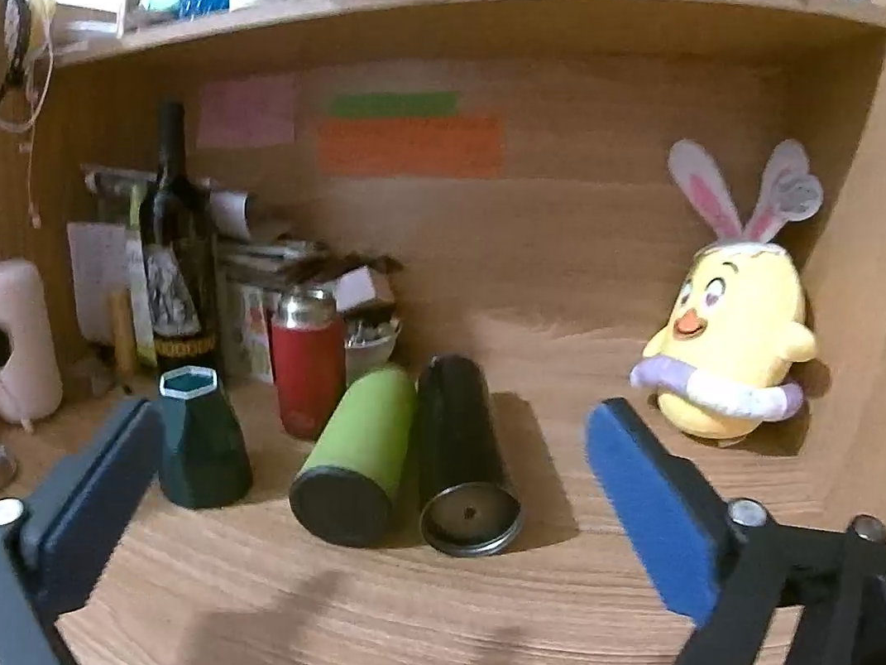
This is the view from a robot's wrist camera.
(1) If the arm was aimed at the bottle @ x=173, y=218 but stopped at the green tumbler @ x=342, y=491, on which side of its target did it miss, right or left?
Solution: Right.
(2) In a photo editor, should I drag the green tumbler right or left to bring it horizontally closer to the bottle @ x=173, y=218?
Solution: Left.
(3) Suppose the planner mirrors the frame horizontally. Which side, left or right, holds the red flask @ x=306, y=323?
Solution: Right.
(4) Pulling the red flask to centre it in the picture: is the trailing edge its right or left side?
Solution: Left.
(5) To stretch a string straight from the camera to one object, which needs the shorter string, the bottle @ x=173, y=218 or the green tumbler?
Solution: The green tumbler.
